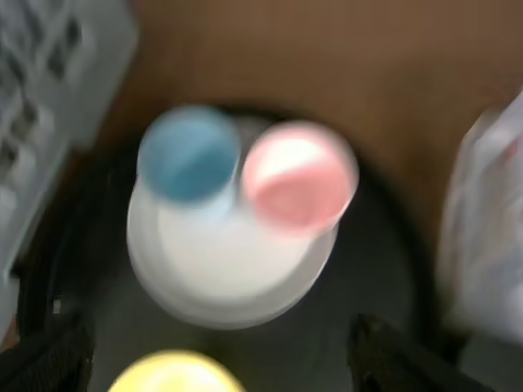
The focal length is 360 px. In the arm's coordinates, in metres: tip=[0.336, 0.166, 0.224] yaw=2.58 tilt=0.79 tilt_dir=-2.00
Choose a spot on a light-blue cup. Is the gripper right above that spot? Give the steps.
Light-blue cup: at (191, 143)
Going straight down, the gripper lands at: (252, 324)
Gap right in the picture ≈ -0.044 m
Gap up in the picture ≈ 0.141 m
Picture right, in the arm's axes = (cos(yaw), sin(yaw)) = (cos(2.58), sin(2.58)) = (-0.846, 0.533)
Picture up, in the arm's axes = (-sin(yaw), cos(yaw)) = (-0.533, -0.846)
Move = gap right * picture right + gap up * picture up = -0.044 * (-0.846, 0.533) + 0.141 * (-0.533, -0.846) = (-0.038, -0.143) m
Goal = tip + move = (0.336, 0.166) + (-0.038, -0.143) = (0.298, 0.023) m
Length of the move = sqrt((-0.038)^2 + (-0.143)^2) = 0.148 m
Lined up (within 0.02 m)? 0.148 >= 0.02, so no
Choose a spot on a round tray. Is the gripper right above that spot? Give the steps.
Round tray: at (284, 354)
Going straight down, the gripper lands at: (252, 324)
Gap right in the picture ≈ 0.027 m
Gap up in the picture ≈ -0.023 m
Picture right, in the arm's axes = (cos(yaw), sin(yaw)) = (cos(2.58), sin(2.58)) = (-0.846, 0.533)
Picture up, in the arm's axes = (-sin(yaw), cos(yaw)) = (-0.533, -0.846)
Move = gap right * picture right + gap up * picture up = 0.027 * (-0.846, 0.533) + (-0.023) * (-0.533, -0.846) = (-0.011, 0.034) m
Goal = tip + move = (0.336, 0.166) + (-0.011, 0.034) = (0.325, 0.200) m
Length of the move = sqrt((-0.011)^2 + 0.034^2) = 0.036 m
Lined up (within 0.02 m)? 0.036 >= 0.02, so no
